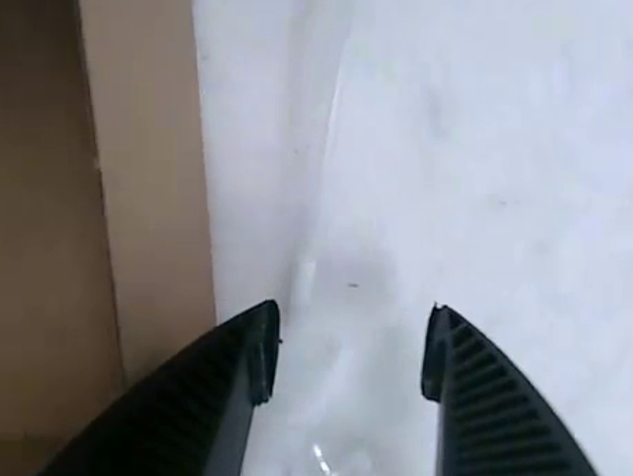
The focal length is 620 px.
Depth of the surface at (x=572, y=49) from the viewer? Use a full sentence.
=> The surface at (x=572, y=49) has a depth from the camera of 13.9 centimeters.
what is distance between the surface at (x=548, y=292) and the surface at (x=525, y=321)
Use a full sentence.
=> The segment joining the surface at (x=548, y=292) and the surface at (x=525, y=321) has a length of 0.8 centimeters.
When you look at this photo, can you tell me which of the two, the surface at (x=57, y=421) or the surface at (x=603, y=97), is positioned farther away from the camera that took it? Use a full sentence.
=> Comparing how far the surface at (x=57, y=421) and the surface at (x=603, y=97) are from the camera, the farther is the surface at (x=57, y=421).
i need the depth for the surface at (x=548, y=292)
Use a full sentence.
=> Looking through the camera, the surface at (x=548, y=292) is about 14.4 centimeters away.
